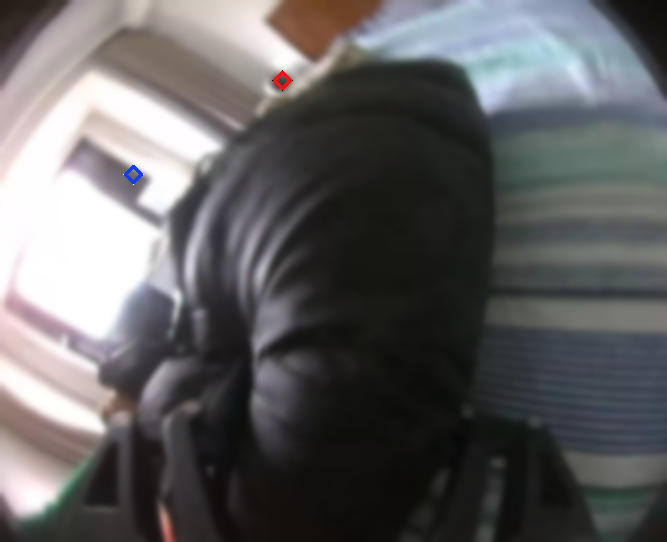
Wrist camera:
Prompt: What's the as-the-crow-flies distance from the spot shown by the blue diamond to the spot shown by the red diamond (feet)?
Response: 5.9 ft

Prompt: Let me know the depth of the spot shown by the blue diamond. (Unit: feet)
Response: 6.2 ft

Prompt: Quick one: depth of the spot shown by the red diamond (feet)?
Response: 4.7 ft

